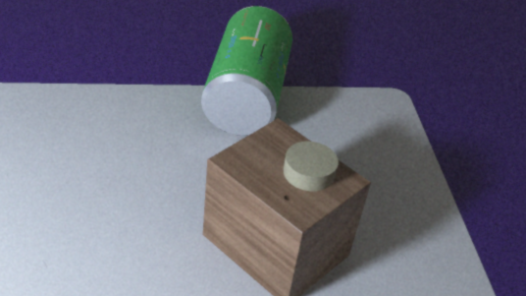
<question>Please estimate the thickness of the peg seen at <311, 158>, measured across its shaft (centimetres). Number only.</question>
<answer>4</answer>
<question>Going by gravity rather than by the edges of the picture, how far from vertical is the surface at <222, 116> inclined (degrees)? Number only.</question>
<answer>0</answer>
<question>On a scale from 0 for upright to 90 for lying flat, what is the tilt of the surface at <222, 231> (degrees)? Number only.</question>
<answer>0</answer>
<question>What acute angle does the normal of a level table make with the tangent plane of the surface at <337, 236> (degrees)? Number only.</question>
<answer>0</answer>
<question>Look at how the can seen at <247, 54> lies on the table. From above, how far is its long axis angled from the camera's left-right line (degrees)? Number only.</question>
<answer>81</answer>
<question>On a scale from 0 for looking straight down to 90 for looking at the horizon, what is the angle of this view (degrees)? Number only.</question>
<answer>49</answer>
